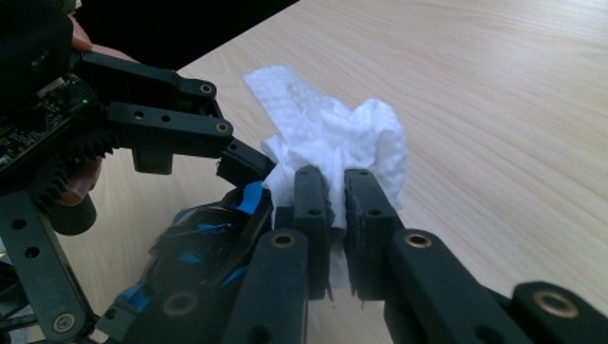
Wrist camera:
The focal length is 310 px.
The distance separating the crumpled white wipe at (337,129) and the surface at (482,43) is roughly 0.280m.
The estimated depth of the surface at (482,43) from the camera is 0.299m.
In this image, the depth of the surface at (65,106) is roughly 0.110m.
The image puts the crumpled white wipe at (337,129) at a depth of 0.100m.
